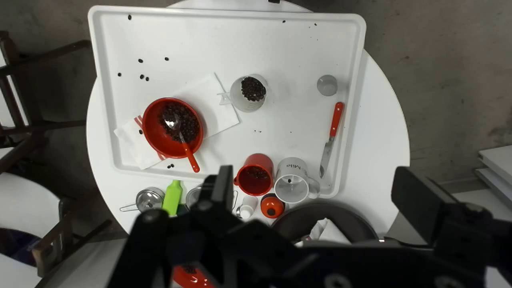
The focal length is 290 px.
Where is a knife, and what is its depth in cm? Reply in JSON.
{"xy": [331, 132], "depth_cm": 73.2}
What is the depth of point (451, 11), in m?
1.314
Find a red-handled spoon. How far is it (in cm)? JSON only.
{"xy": [189, 154], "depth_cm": 75.9}
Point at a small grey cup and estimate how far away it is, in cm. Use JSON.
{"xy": [327, 85], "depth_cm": 67.4}
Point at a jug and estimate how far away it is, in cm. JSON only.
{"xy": [240, 103], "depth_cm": 73.8}
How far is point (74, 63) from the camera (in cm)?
155.9
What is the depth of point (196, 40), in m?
0.711
